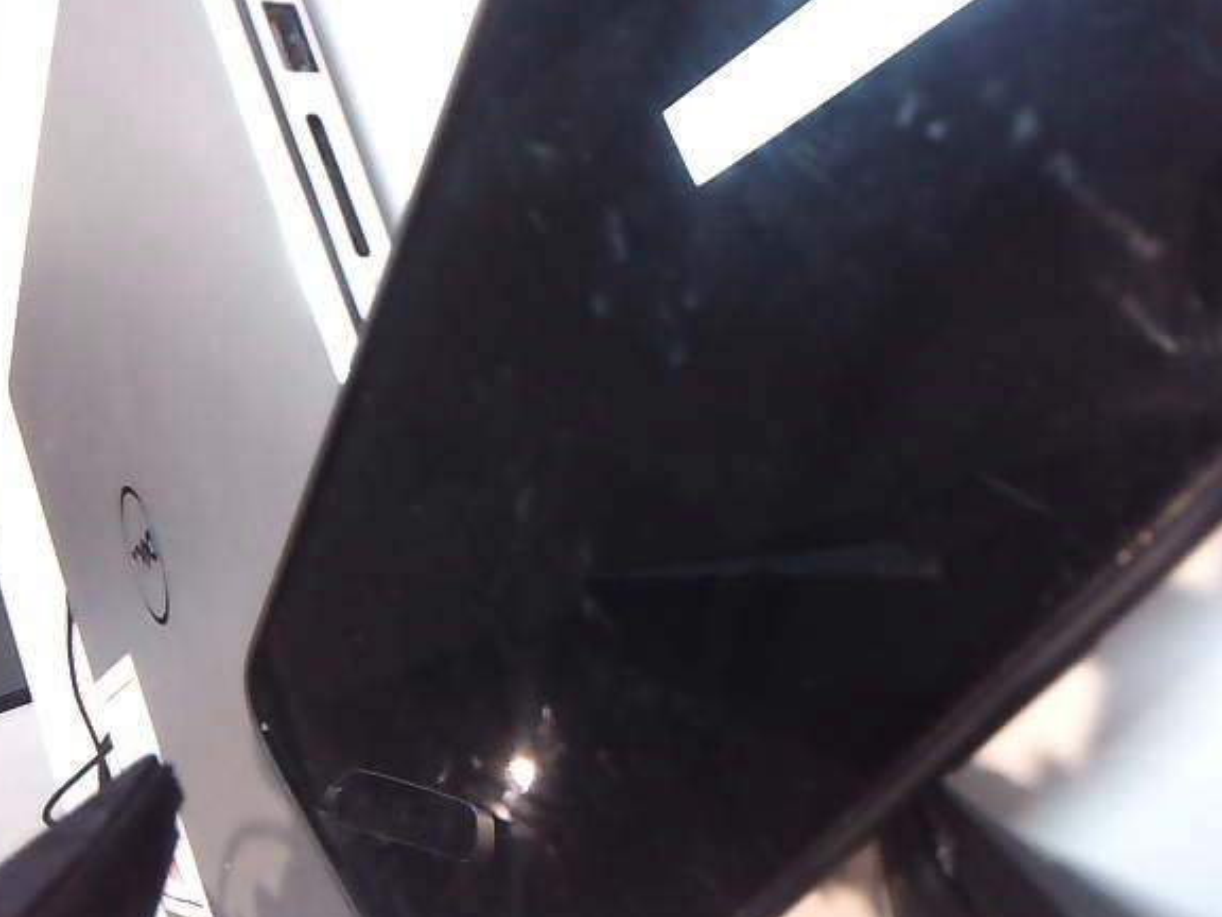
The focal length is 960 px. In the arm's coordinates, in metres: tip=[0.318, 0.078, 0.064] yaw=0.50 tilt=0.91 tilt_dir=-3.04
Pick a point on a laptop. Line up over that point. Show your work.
Laptop: at (828, 336)
Spot straight below the gripper: (607, 759)
Error right in the picture ≈ 0.021 m
Error up in the picture ≈ 0.047 m
Picture right, in the arm's axes = (cos(yaw), sin(yaw)) = (cos(0.50), sin(0.50)) = (0.878, 0.479)
Picture up, in the arm's axes = (-sin(yaw), cos(yaw)) = (-0.479, 0.878)
Move = error right × picture right + error up × picture up = 0.021 × (0.878, 0.479) + 0.047 × (-0.479, 0.878) = (-0.004, 0.051) m
Target = tip + move = (0.318, 0.078) + (-0.004, 0.051) = (0.314, 0.129) m
Length of the move = √((-0.004)² + 0.051²) = 0.051 m
Lined up to begin with (within 0.02 m)? 0.051 ≥ 0.02, so no
